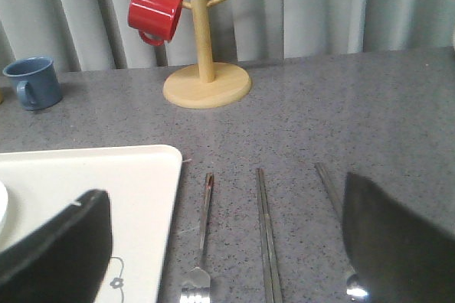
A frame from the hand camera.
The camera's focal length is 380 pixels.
To get the silver fork at 196,284 over to the tray at 43,180, would it have to go right or left in the image?
Answer:
left
Which vertical direction, in this photo, should the gripper move to close the distance between itself and the silver fork at 196,284?
Answer:
down
To get the tray at 43,180 to the silver fork at 196,284, which way does it have to go in the frame: down or up?
Answer:
down
